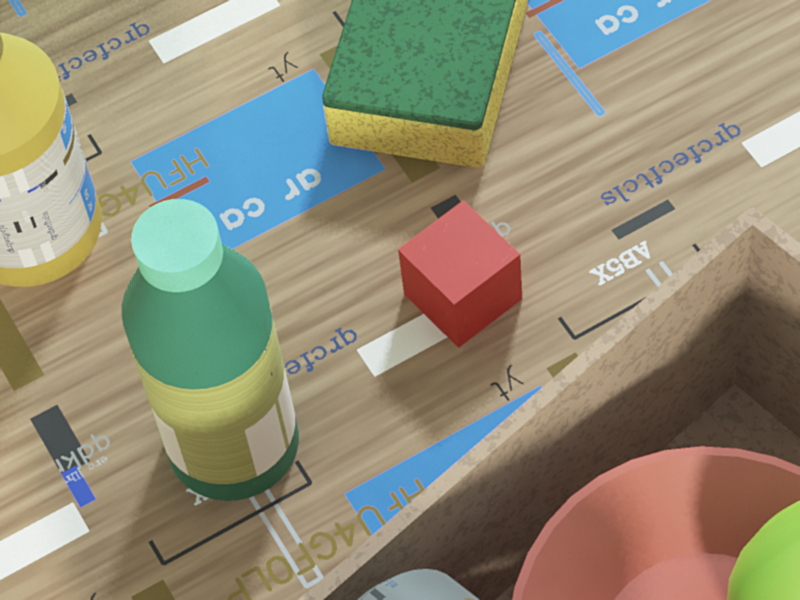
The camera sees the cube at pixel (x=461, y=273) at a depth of 92.0 cm.
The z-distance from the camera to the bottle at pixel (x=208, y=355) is 82.1 cm.
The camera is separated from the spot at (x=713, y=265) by 82.0 cm.
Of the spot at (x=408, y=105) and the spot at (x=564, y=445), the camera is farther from the spot at (x=408, y=105).
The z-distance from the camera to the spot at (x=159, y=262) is 79.2 cm.
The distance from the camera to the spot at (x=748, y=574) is 74.5 cm.
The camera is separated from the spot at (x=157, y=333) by 81.8 cm.
